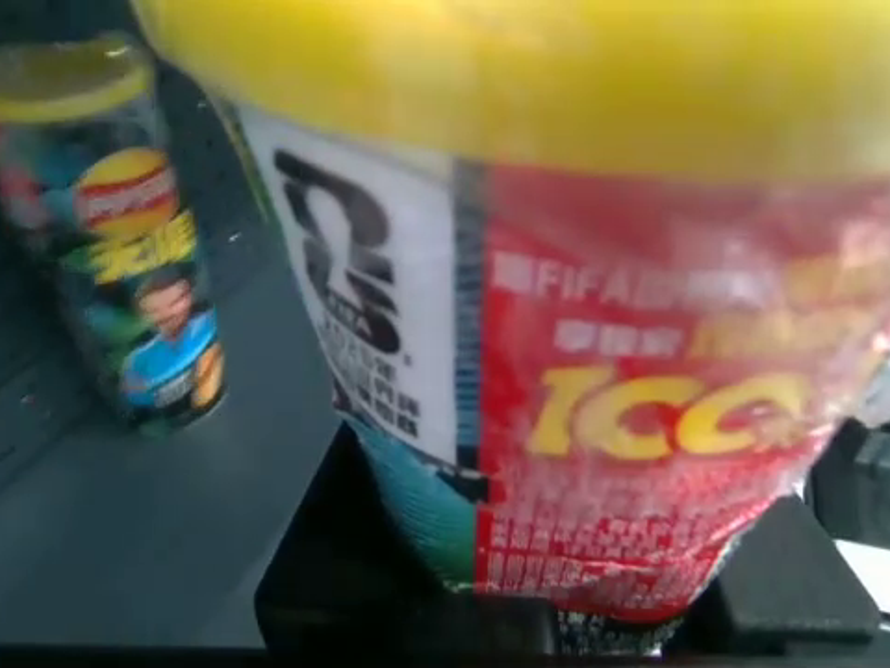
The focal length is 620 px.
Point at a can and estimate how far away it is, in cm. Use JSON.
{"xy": [65, 130], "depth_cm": 23.7}
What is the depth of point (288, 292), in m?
0.479
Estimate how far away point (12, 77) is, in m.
0.241
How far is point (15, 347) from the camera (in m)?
0.311
